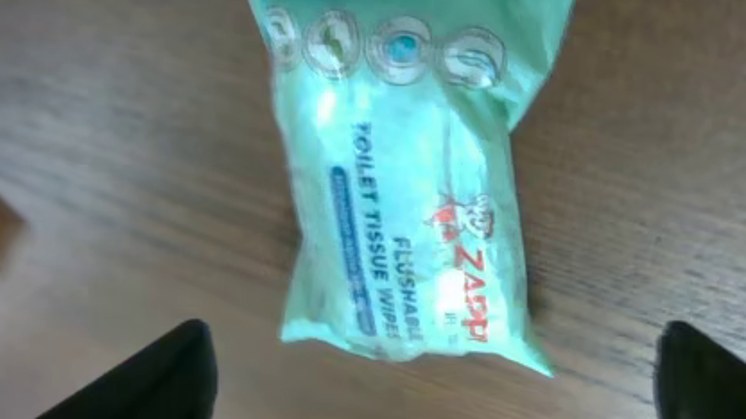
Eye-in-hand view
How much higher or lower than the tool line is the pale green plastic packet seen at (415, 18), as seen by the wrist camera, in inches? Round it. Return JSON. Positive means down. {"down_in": -2}
